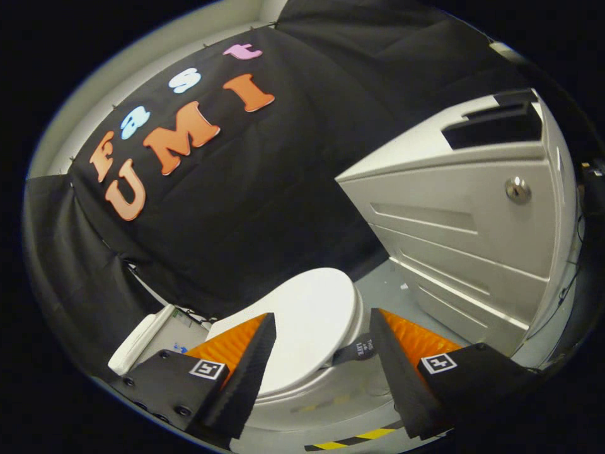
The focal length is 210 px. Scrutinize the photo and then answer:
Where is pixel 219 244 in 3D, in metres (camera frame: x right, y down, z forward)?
(-0.445, 0.105, 1.041)

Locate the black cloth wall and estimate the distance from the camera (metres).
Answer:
(264, 189), 0.970 metres

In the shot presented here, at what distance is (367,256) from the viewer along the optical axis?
3.829ft

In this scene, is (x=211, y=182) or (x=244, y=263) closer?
(x=211, y=182)

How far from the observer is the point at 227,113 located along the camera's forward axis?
82.8 centimetres

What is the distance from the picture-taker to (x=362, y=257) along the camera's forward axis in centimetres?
116.7

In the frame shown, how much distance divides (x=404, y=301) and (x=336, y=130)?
0.989m

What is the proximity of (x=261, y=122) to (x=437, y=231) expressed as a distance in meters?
0.935

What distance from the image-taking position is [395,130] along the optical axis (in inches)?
37.52

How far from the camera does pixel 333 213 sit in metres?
1.054

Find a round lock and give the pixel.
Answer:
(517,189)

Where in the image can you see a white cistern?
[138,343]

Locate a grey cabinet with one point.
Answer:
(466,207)

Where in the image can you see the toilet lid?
[307, 321]

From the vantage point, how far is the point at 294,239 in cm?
107.5

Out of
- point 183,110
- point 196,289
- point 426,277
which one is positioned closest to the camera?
point 426,277

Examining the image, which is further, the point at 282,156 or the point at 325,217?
the point at 325,217

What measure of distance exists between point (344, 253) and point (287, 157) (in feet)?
2.200

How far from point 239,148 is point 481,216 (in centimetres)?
97.8

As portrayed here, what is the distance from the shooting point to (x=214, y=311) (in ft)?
4.240

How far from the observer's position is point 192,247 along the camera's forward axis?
1.038m

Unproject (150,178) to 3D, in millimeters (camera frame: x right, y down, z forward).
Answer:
(-824, -304, 865)
